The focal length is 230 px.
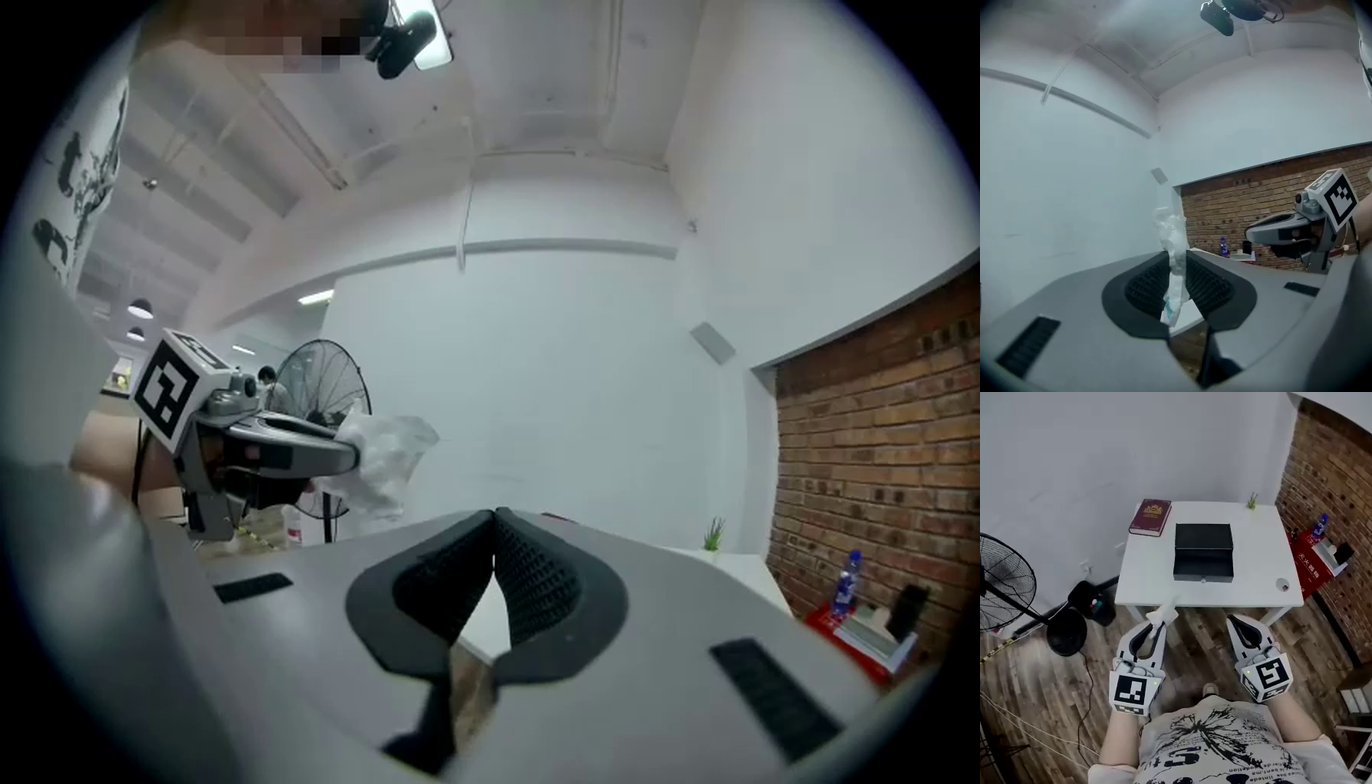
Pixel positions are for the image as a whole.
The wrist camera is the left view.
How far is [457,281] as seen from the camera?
1.376 m

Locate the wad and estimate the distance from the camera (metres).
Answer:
(374, 455), 0.188 metres

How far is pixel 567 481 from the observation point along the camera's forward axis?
1062 mm

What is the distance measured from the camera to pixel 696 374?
1.016 metres

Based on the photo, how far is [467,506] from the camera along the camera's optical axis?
1.133 metres

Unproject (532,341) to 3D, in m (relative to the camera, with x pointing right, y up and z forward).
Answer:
(0.214, 0.279, 1.218)

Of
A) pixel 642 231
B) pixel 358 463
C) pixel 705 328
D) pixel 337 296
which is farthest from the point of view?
pixel 337 296

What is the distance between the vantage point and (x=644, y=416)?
104.1 cm

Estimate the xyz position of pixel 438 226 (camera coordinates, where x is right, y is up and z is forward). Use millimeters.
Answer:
(-384, 1183, 1431)

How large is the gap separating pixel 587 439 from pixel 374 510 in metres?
1.065

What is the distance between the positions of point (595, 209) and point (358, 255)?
69.98 inches

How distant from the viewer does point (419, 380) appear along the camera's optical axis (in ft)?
4.291

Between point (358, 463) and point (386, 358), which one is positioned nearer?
point (358, 463)

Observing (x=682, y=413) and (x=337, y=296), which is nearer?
(x=682, y=413)

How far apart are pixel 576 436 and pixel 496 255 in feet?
3.893

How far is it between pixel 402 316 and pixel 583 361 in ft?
3.769

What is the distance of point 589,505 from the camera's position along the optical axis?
3.348ft

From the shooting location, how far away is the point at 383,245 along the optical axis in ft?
4.940
